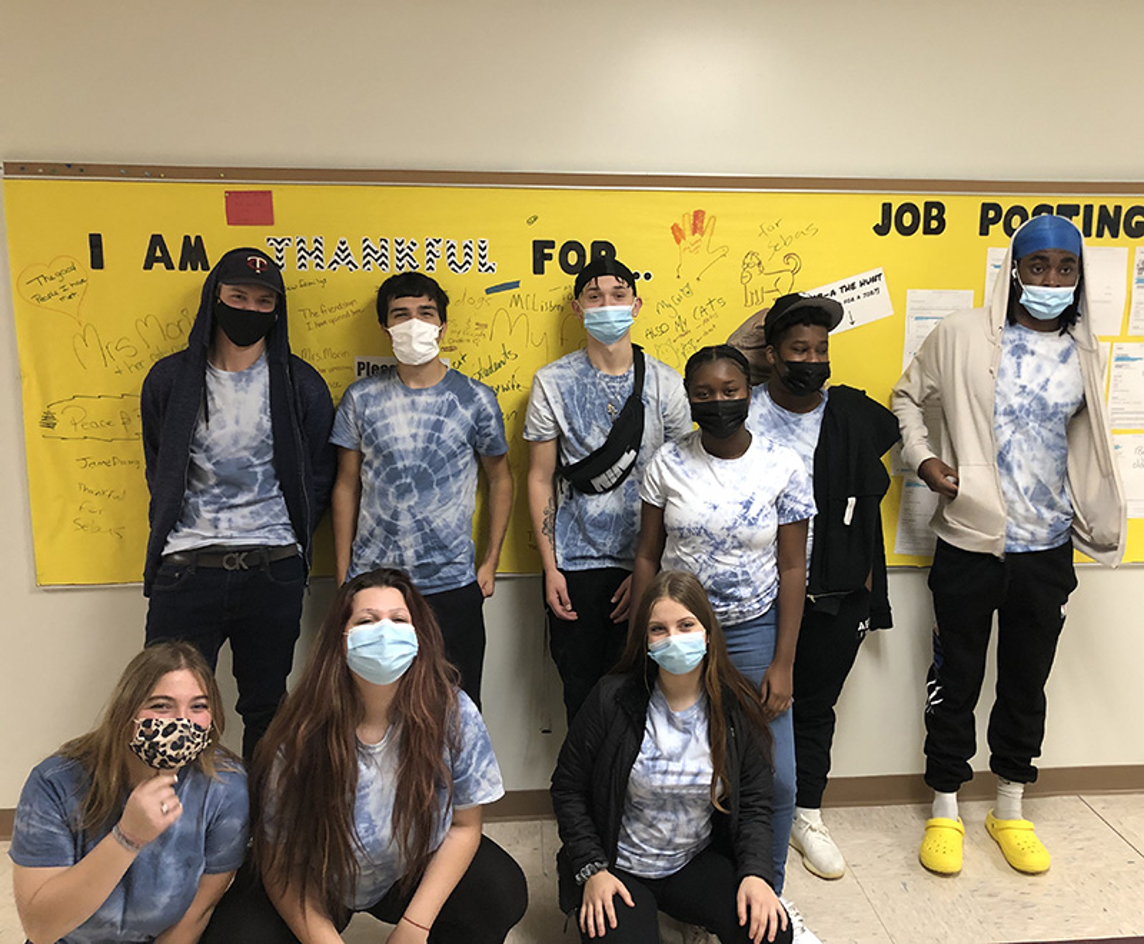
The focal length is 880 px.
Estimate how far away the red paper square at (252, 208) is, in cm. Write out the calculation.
Edges: (224, 208), (273, 208)
Real size ~ 13.8 cm
Size in the image = 273 - 224 = 49 px
Depth = focal length * real size / size in the image = 880 * 13.8 / 49 = 247.8 cm
